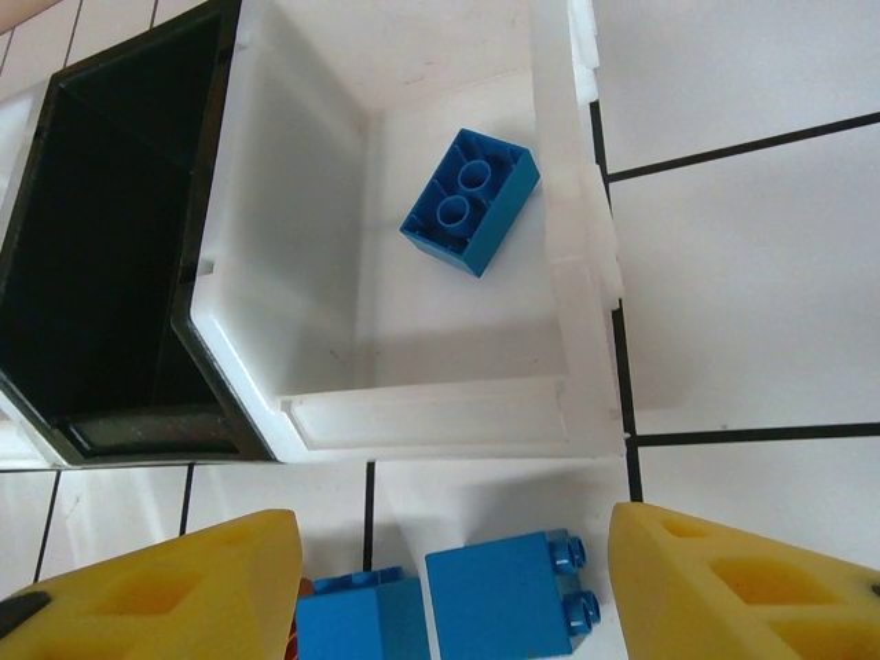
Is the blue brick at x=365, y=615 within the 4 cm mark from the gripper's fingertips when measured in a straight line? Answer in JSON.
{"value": false}
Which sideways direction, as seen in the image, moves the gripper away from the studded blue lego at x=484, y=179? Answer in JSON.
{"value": "left"}
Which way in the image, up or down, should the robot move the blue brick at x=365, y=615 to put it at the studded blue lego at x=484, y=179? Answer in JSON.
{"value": "up"}
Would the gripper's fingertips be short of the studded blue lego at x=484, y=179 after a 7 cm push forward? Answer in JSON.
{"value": true}
